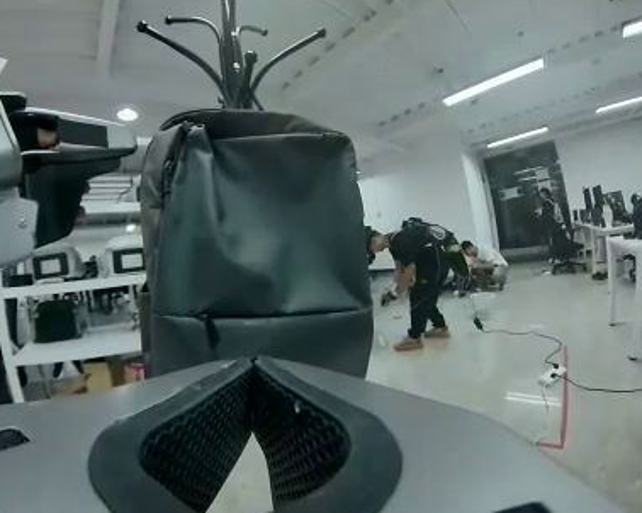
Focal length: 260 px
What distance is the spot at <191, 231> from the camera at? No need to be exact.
0.2 m
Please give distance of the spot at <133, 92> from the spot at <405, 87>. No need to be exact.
3.1 m
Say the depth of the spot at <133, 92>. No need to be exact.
1.7 m
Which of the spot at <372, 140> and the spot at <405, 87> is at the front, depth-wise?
the spot at <405, 87>
